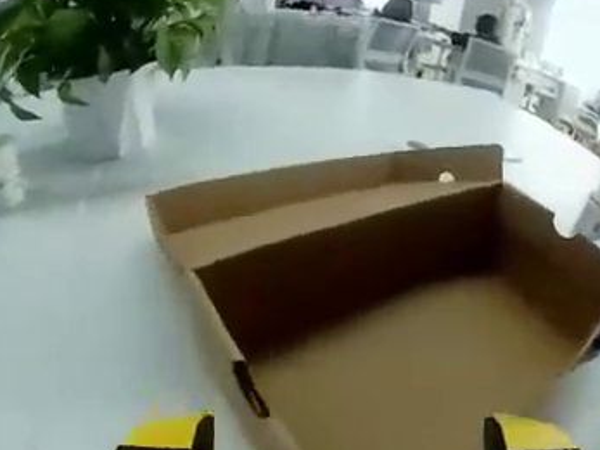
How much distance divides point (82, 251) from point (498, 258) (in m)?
0.413

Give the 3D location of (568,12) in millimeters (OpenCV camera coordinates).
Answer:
(3473, -3064, 3368)

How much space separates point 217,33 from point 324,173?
12.17 inches

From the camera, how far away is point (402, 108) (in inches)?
30.35

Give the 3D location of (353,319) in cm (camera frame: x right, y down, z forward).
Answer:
(4.0, 7.1, 27.0)

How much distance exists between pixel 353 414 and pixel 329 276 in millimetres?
93

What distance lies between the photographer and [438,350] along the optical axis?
9.77 inches

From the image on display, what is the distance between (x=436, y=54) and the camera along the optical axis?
3800 millimetres

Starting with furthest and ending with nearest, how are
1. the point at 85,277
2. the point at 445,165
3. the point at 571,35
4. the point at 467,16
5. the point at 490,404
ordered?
the point at 467,16
the point at 571,35
the point at 445,165
the point at 85,277
the point at 490,404

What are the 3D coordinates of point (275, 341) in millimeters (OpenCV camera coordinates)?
(-18, 80, 246)

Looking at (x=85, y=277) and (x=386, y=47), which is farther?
(x=386, y=47)

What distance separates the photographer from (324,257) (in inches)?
9.17

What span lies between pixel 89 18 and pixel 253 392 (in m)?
0.424

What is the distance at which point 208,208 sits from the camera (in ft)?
1.102

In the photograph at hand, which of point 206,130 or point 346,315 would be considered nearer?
point 346,315

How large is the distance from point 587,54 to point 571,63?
274mm

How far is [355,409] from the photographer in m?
0.208

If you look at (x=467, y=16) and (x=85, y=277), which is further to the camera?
(x=467, y=16)

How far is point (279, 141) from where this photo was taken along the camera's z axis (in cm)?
54.4

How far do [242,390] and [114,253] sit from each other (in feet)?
0.779

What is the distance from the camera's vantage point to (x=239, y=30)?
3.505 ft

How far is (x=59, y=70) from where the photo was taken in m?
0.344

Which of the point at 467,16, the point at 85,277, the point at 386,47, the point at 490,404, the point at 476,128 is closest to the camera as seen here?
the point at 490,404
